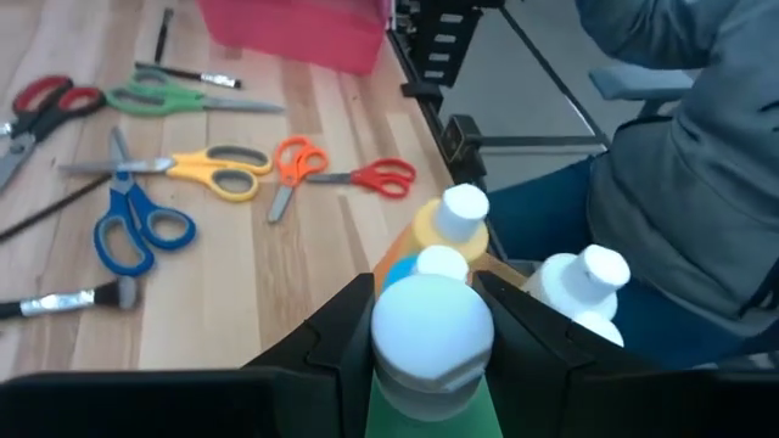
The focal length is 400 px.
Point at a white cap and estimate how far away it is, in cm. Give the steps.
Location: (464, 207)
Opposite edges: (447, 239), (473, 186)
Size in pixels = √((473 - 447)² + (239 - 186)²) = 59 px
Physical size ≈ 3.5 cm
Distance from the camera = focal length × physical size / size in pixels = 400 × 3.5 / 59 = 23.7 cm
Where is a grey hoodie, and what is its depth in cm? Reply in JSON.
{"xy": [683, 213], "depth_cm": 65.5}
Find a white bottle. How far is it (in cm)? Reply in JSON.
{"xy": [575, 281], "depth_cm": 22.6}
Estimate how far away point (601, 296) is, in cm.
22.2
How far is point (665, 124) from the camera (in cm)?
71.3
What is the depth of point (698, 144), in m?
0.641
